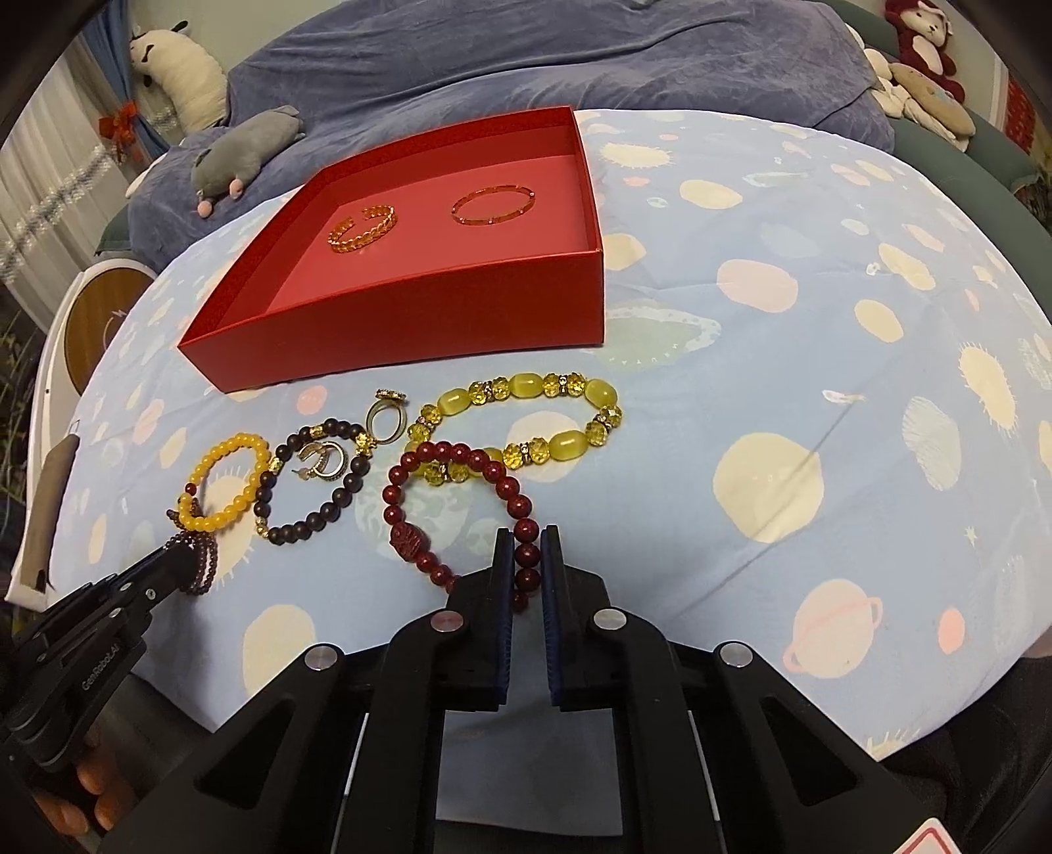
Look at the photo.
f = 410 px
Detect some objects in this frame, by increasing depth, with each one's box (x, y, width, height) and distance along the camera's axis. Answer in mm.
yellow crystal bracelet: [406, 372, 217, 114], 150 mm
red box: [179, 107, 425, 285], 154 mm
gold bangle: [177, 433, 93, 100], 160 mm
gold ring: [365, 390, 43, 55], 178 mm
gold bangle: [327, 205, 71, 49], 263 mm

